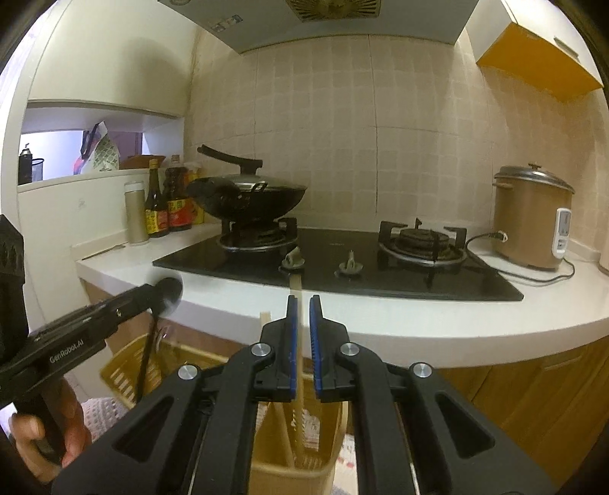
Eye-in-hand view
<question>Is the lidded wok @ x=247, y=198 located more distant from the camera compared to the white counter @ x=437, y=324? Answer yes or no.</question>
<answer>yes</answer>
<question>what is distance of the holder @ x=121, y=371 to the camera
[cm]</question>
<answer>About 13.6 centimetres from the camera.</answer>
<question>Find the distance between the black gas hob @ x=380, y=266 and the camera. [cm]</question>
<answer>It's 42.4 centimetres away.</answer>
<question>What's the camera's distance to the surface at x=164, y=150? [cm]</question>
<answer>91.7 centimetres, roughly.</answer>
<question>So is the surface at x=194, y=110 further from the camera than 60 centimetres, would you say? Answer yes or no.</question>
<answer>yes</answer>
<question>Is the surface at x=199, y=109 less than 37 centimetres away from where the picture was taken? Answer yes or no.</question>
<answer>no</answer>
